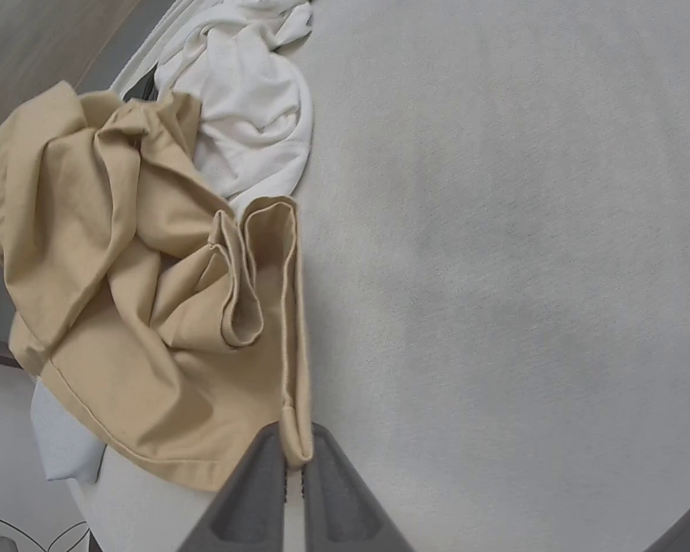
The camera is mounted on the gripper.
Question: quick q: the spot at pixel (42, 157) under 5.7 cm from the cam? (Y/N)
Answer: N.

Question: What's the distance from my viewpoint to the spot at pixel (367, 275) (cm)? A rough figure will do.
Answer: The camera is separated from the spot at pixel (367, 275) by 13 cm.

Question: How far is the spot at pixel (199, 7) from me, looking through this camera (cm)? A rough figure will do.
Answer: The spot at pixel (199, 7) lies at roughly 39 cm from the camera.

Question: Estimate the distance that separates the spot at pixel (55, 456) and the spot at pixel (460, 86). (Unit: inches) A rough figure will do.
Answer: The actual distance between the spot at pixel (55, 456) and the spot at pixel (460, 86) is close to 16 in.

